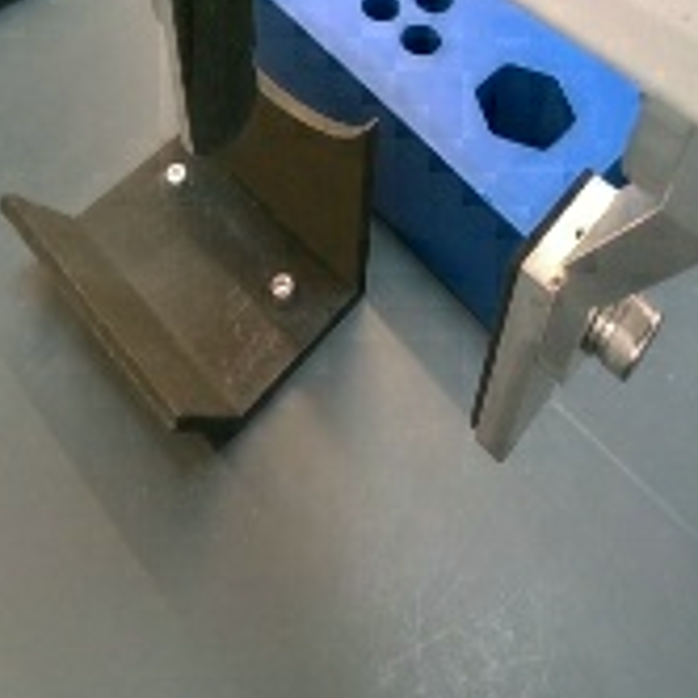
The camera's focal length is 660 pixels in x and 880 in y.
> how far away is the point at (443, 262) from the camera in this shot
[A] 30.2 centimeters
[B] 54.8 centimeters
A
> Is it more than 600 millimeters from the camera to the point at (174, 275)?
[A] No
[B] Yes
A
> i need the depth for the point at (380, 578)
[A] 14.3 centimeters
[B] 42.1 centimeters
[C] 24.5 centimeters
C
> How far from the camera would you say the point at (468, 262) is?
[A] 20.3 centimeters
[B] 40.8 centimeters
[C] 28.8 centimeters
C
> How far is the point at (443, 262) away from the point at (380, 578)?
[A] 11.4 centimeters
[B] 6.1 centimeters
A
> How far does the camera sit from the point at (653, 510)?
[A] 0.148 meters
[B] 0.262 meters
B
